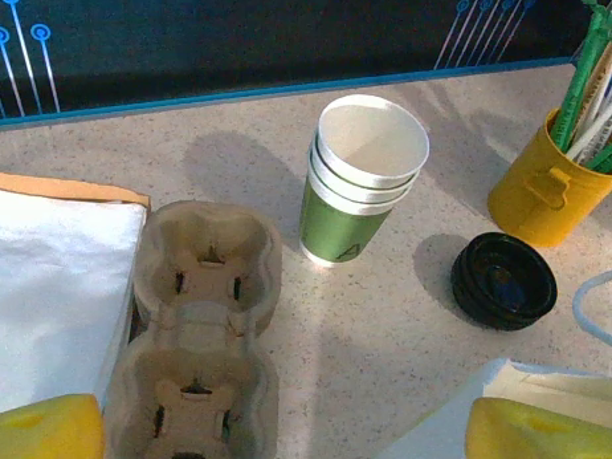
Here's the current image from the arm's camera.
Input: which way to nudge the arm for the brown pulp two-cup carrier at pixel (199,356), left or right
Output: left
Input: Along the approach direction, how far is the brown pulp two-cup carrier at pixel (199,356) past the fingertips?
Output: 20.0 cm
